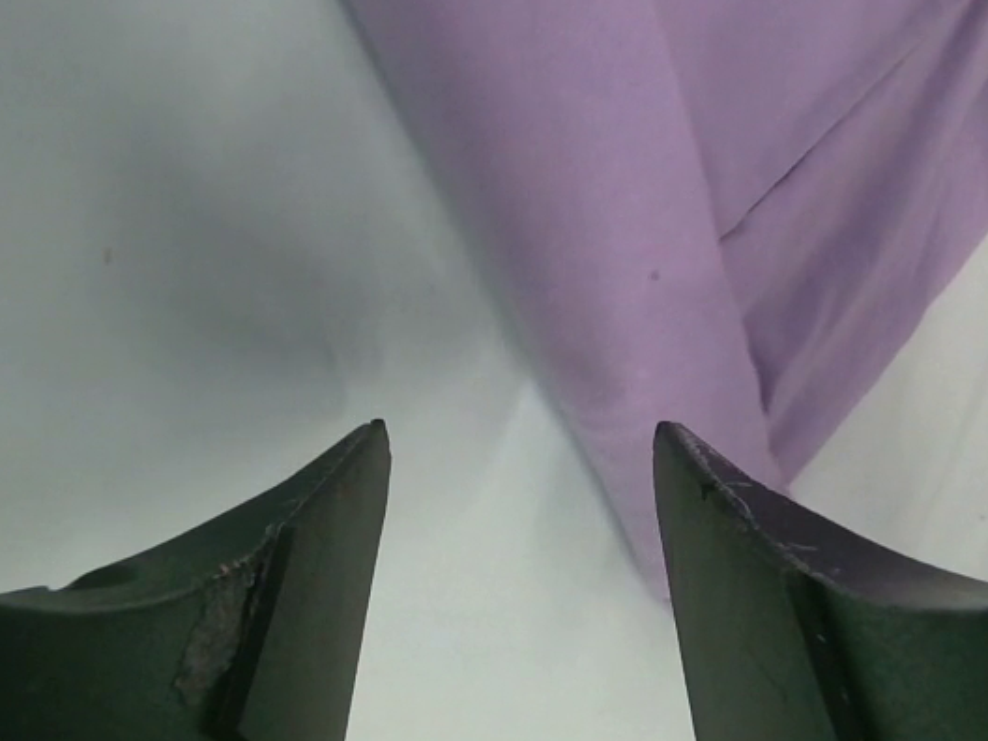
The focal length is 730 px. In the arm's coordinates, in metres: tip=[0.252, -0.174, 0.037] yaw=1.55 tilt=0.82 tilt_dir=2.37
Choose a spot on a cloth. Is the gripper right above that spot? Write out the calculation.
Cloth: at (708, 124)
Going straight down, the gripper lands at: (441, 396)
Gap right in the image ≈ 0.079 m
Gap up in the image ≈ 0.061 m
Image right, in the arm's axes = (cos(yaw), sin(yaw)) = (cos(1.55), sin(1.55)) = (0.021, 1.000)
Image up, in the arm's axes = (-sin(yaw), cos(yaw)) = (-1.000, 0.021)
Move = gap right * image right + gap up * image up = 0.079 * (0.021, 1.000) + 0.061 * (-1.000, 0.021) = (-0.059, 0.080) m
Target = tip + move = (0.252, -0.174) + (-0.059, 0.080) = (0.193, -0.094) m
Distance to move = sqrt((-0.059)^2 + 0.080^2) = 0.099 m
Lined up (within 0.02 m)? 0.099 >= 0.02, so no
